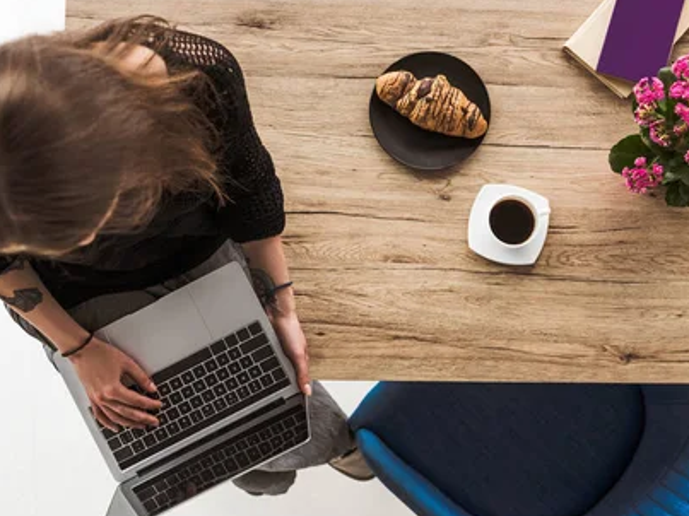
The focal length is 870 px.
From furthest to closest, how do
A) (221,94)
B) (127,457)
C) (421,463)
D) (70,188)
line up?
(421,463) > (127,457) > (221,94) > (70,188)

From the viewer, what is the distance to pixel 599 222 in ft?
4.54

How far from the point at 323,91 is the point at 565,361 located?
58cm

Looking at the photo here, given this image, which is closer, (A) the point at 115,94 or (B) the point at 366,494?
(A) the point at 115,94

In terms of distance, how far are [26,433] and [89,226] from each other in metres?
1.37

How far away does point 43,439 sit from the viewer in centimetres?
222

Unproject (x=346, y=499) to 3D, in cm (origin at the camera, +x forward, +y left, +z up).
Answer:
(217, 0, -59)

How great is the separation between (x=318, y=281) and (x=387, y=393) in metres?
0.41

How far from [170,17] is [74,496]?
51.4 inches

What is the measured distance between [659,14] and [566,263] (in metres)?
0.43

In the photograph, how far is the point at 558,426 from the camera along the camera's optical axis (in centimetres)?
170

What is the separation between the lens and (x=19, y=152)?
0.96 metres

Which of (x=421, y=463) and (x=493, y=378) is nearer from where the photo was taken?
(x=493, y=378)

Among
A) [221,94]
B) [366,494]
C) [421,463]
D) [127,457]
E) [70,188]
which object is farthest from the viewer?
[366,494]

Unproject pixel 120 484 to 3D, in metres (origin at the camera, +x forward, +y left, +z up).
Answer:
(1.39, 0.35, -0.36)

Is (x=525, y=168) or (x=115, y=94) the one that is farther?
(x=525, y=168)

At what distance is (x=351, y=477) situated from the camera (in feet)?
7.05

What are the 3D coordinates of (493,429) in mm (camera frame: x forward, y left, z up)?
(1699, -288, -332)

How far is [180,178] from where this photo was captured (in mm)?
1140

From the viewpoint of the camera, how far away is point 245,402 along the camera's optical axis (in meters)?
1.39

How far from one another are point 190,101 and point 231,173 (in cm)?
17

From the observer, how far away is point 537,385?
1.71 m

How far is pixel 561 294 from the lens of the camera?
1.37m
